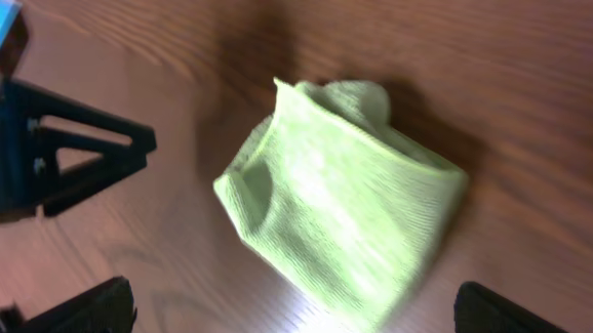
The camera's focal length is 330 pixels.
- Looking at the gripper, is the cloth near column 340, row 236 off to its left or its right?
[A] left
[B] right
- [B]
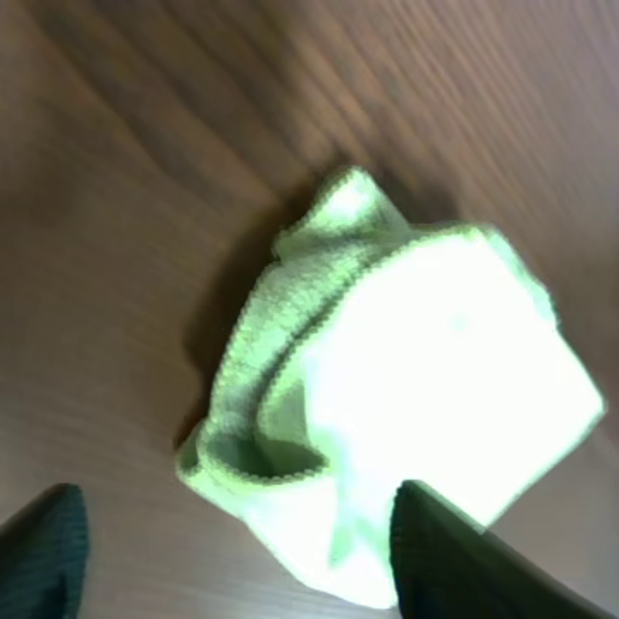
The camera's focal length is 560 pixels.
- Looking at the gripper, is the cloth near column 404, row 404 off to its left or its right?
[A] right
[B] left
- [A]
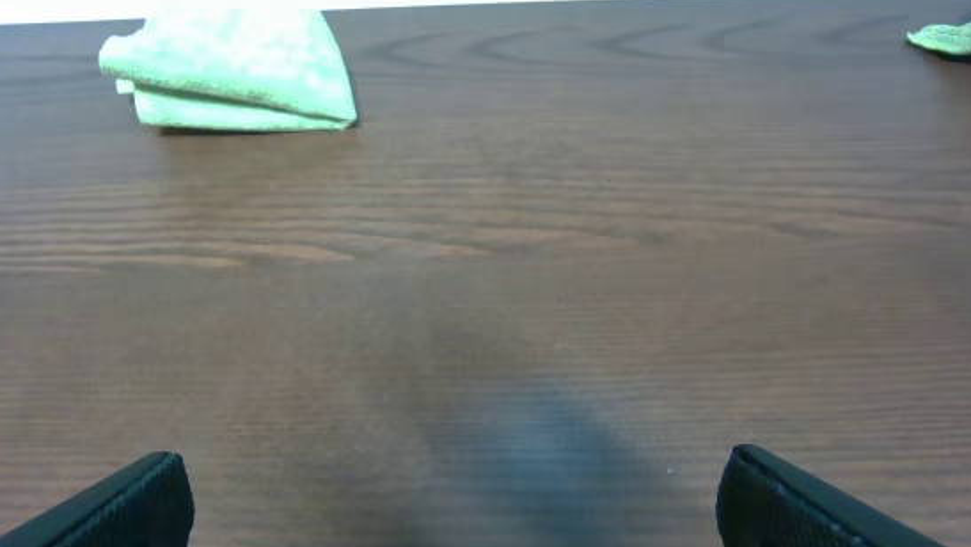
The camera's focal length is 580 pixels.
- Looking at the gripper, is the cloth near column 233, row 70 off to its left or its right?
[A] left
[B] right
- [A]
